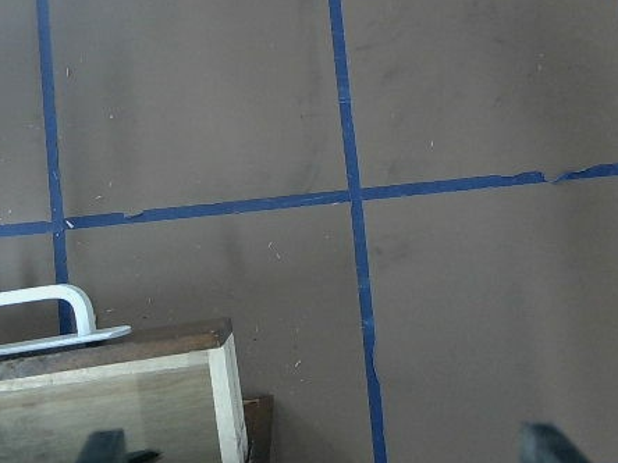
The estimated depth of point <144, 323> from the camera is 52.0 centimetres.
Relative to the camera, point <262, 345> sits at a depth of 52.5 centimetres.
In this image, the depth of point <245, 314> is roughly 52.4 centimetres.
